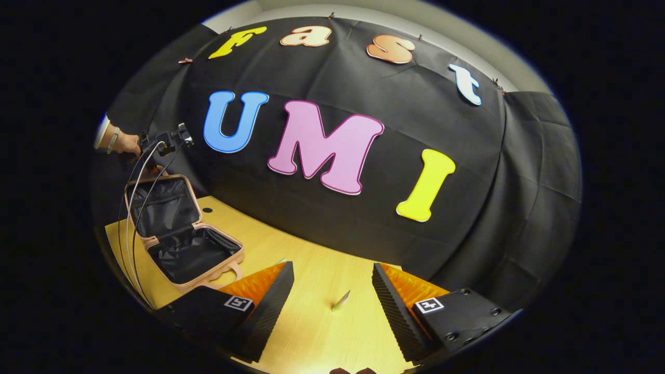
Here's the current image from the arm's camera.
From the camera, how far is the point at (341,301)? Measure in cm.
35.3 centimetres
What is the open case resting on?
The wooden table
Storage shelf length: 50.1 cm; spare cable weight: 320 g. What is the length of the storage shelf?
The storage shelf is 50.1 cm long.
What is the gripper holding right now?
The gripper isn't holding anything; its jaws are open.
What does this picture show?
A fisheye view from a gripper shows a wooden table with an open case on it, a hand at the left holding a dark device, and colourful letters on a black cloth backdrop.
